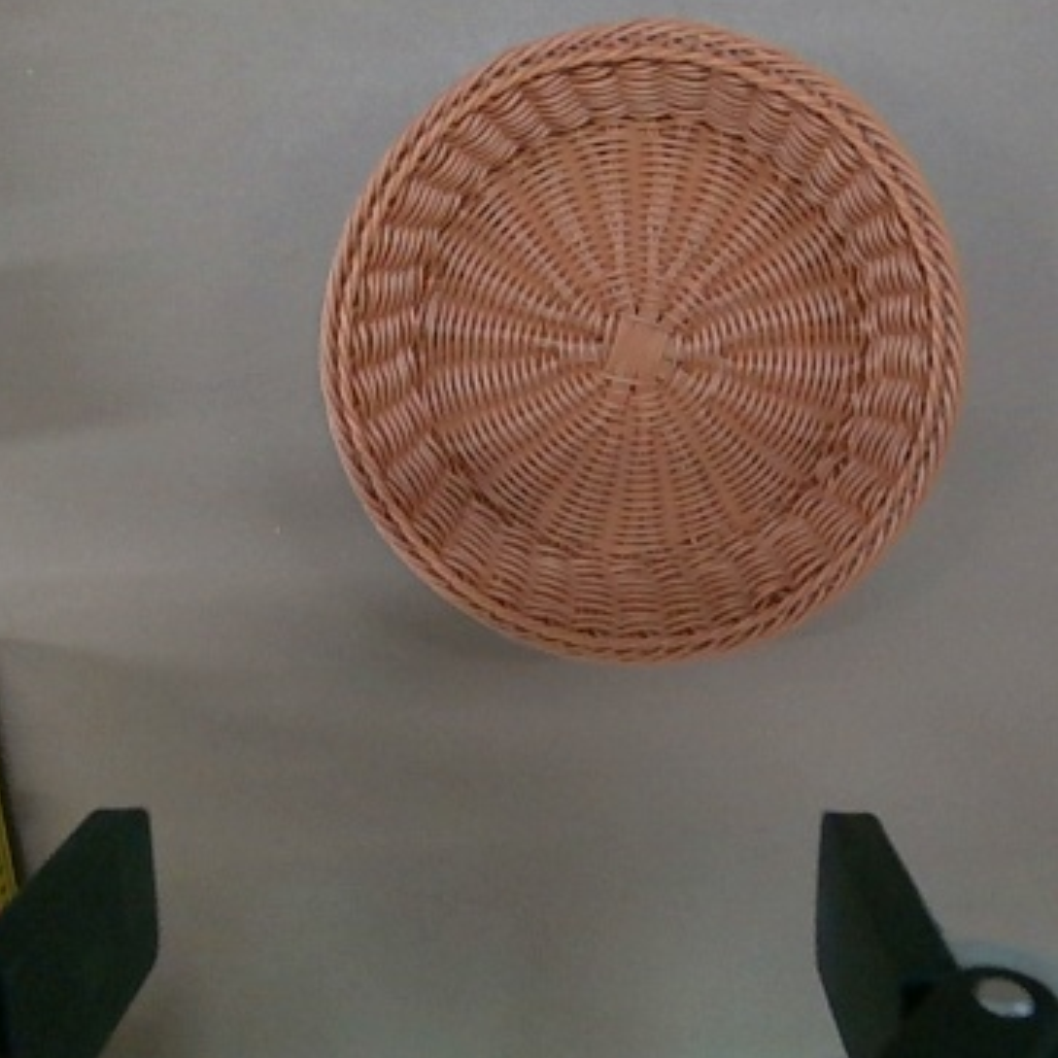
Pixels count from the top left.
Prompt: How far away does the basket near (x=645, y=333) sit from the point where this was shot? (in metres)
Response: The basket near (x=645, y=333) is at a depth of 0.55 metres.

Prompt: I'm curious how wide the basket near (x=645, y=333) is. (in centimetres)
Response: The width across the basket near (x=645, y=333) works out to 29 centimetres.

